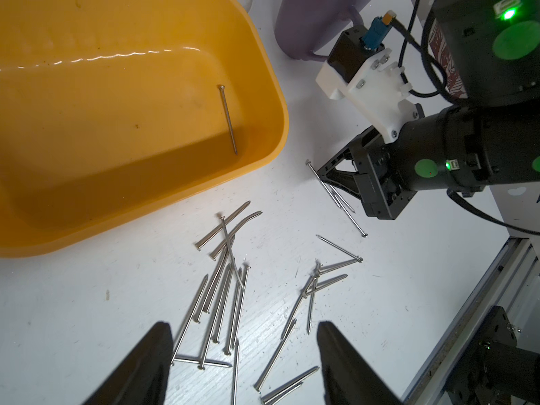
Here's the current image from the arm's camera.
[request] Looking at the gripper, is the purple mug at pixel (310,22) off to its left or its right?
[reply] Right.
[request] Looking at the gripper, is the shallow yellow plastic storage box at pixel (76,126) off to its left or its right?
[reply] Left.
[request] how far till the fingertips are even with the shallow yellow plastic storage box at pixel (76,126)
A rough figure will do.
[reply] ~14 cm.
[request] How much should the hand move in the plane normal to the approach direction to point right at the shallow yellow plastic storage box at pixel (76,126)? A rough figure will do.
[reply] 15 cm to the left and 5 cm up.
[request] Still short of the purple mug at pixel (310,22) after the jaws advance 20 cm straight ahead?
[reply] Yes.
